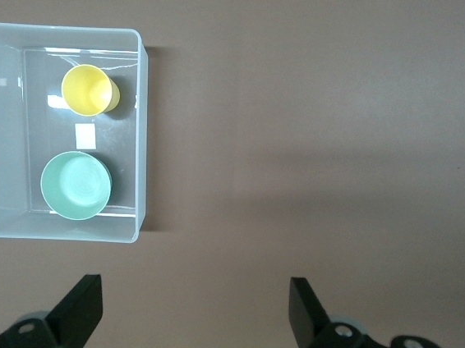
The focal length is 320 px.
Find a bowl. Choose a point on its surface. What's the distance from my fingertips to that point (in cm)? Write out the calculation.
Where the fingertips would meet: at (197, 294), depth ≈ 16.4 cm
Bowl: at (76, 185), depth ≈ 58.4 cm
Forward = object depth − fingertip depth = 58.4 − 16.4 = 42.0 cm
Right of the fingertips ≈ -24.8 cm
Down from the fingertips ≈ -4.1 cm
Distance = √(forward² + right² + down²) = √(42.0² + (-24.8)² + (-4.1)²) = 48.9 cm
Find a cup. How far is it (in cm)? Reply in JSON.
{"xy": [89, 89], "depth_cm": 55.3}
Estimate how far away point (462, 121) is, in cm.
57.9
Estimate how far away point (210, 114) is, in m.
0.570
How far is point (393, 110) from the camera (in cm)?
57.4
